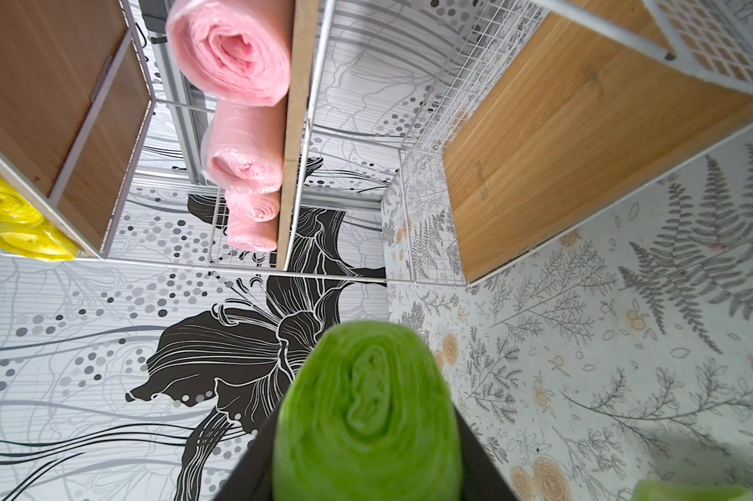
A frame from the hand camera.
Q1. If the photo were a map with north at the top, would the pale pink roll at <245, 135> be south of the green roll at <366, 446>?
A1. no

Q2. If the pale pink roll at <245, 135> and the green roll at <366, 446> traded places in a tray, with the green roll at <366, 446> moving to where the pale pink roll at <245, 135> is, which way in the image would the green roll at <366, 446> move, right or left?
A2. left

Q3. Starting at the middle of the photo, does the path to the pale pink roll at <245, 135> head away from or towards the right border?
A3. away from

Q4. Would a camera move just long enough to touch the pale pink roll at <245, 135> be too short to touch the green roll at <366, 446>?
A4. no

Q5. If this photo were converted to a disparity image with closer points shown lighter, which would be darker, the green roll at <366, 446> or the pale pink roll at <245, 135>?
A5. the pale pink roll

